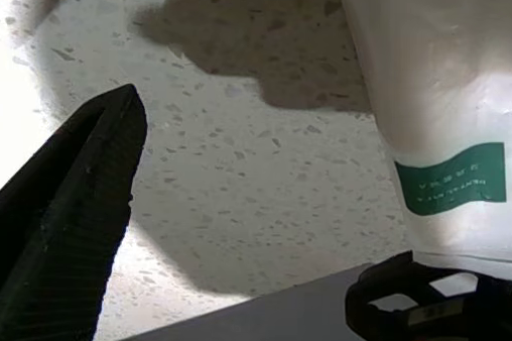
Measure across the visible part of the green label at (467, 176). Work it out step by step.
True size ≈ 2.7 cm
Opposite edges: (401, 189), (504, 170)
Apparent size = √((504 - 401)² + (189 - 170)²) = 105 px
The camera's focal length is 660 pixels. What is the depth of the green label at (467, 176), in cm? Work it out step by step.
Distance from the camera = focal length × true size / apparent size = 660 × 2.7 / 105 = 17.0 cm
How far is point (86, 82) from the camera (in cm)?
16.2
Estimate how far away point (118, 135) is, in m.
0.112
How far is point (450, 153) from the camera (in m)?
0.156
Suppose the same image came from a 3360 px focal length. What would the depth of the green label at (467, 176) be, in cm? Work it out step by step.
Distance from the camera = focal length × true size / apparent size = 3360 × 2.7 / 105 = 86.4 cm
